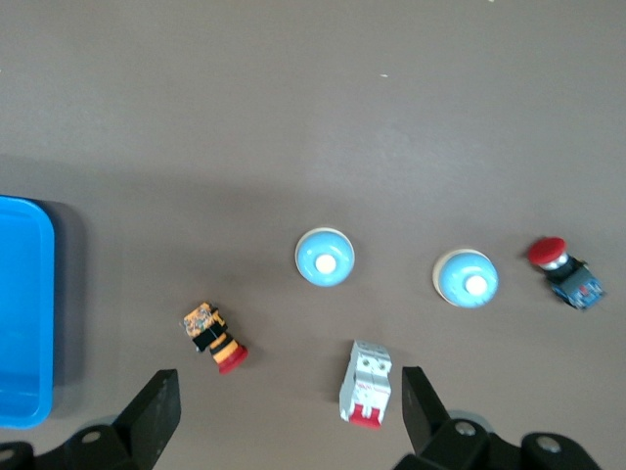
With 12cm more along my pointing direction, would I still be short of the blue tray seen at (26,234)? Yes
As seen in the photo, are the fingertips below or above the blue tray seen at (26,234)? Below
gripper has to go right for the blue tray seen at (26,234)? No
